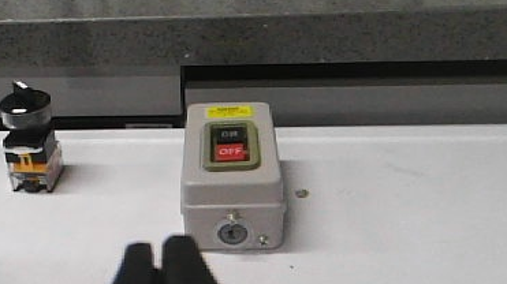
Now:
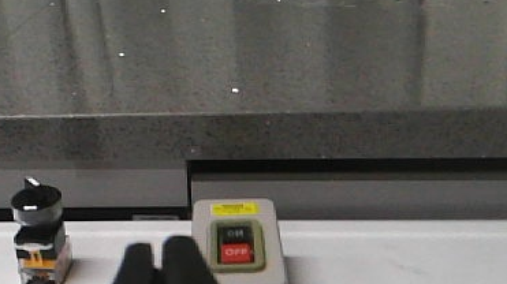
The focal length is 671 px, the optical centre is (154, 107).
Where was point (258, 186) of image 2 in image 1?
[255, 91]
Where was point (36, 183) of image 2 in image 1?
[24, 86]
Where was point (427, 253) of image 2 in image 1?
[424, 157]
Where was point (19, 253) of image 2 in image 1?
[9, 156]
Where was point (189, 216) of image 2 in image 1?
[182, 122]
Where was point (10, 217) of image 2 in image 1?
out of view
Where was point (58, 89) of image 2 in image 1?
out of view
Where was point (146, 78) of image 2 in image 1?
out of view
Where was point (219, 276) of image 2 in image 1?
[212, 175]
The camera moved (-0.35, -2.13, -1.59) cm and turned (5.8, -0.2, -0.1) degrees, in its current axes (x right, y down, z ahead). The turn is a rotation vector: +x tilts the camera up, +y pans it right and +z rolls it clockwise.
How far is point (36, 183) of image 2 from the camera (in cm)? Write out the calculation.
In image 1: (24, 86)
Lens distortion: small
With the camera's turn undone = (24, 86) rotated by (-5.8, 0.2, 0.1) degrees = (26, 154)
Parallax in y = 154 − 183 = -29 px
Pixels from centre = 154 − 107 = 47 px
Depth = (focal length × move down − pixels from centre × move ahead) ÷ parallax = (671 × (-2.13) − 47 × (-1.59)) ÷ (-29) = (-1429.23 − (-74.73)) ÷ (-29) = -1354.5 ÷ (-29) = 46.7 cm
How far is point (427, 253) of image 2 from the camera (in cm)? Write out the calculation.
In image 1: (424, 157)
Lens distortion: small
With the camera's turn undone = (424, 157) rotated by (-5.8, 0.2, 0.1) degrees = (430, 227)
Parallax in y = 227 − 253 = -26 px
Pixels from centre = 227 − 107 = 120 px
Depth = (focal length × move down − pixels from centre × move ahead) ÷ parallax = (671 × (-2.13) − 120 × (-1.59)) ÷ (-26) = (-1429.23 − (-190.8)) ÷ (-26) = -1238.43 ÷ (-26) = 47.6 cm
